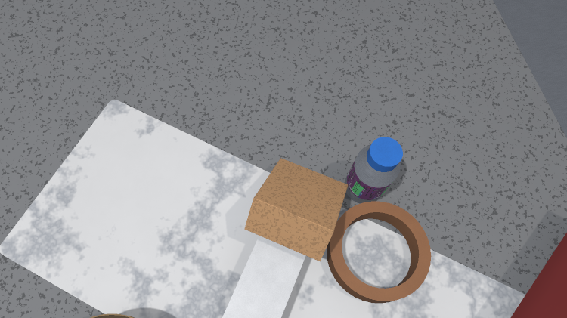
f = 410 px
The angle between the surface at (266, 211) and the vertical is 37 degrees.
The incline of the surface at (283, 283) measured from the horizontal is 0 degrees.
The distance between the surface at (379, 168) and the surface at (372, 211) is 6 cm.
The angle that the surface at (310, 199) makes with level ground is 37 degrees.
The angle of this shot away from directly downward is 25 degrees.
